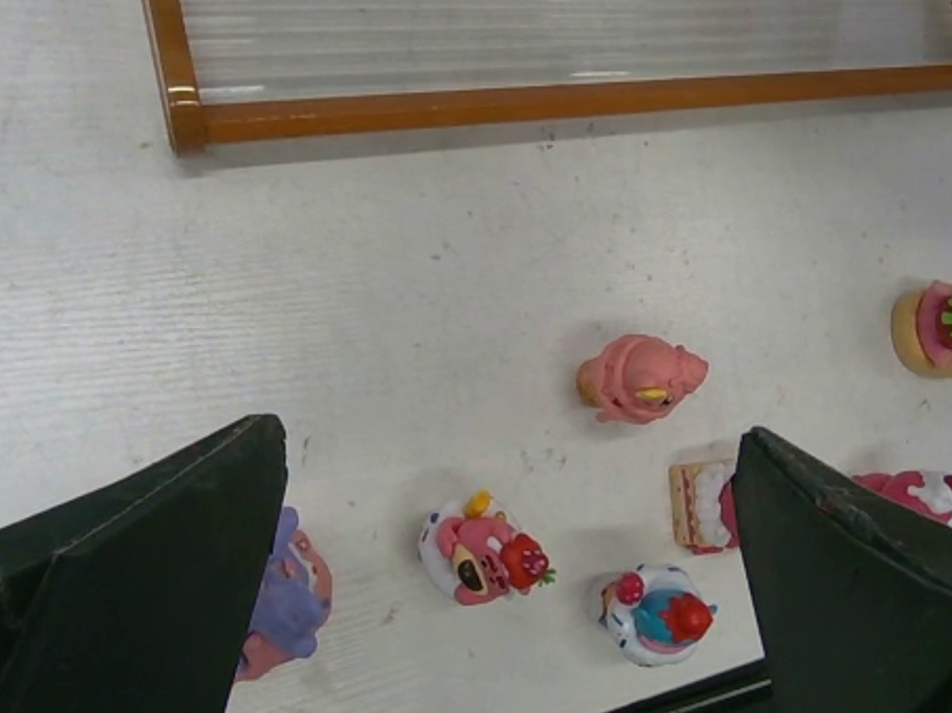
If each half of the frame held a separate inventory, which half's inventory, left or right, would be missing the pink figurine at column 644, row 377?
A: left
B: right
A
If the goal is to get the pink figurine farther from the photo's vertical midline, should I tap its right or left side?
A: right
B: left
B
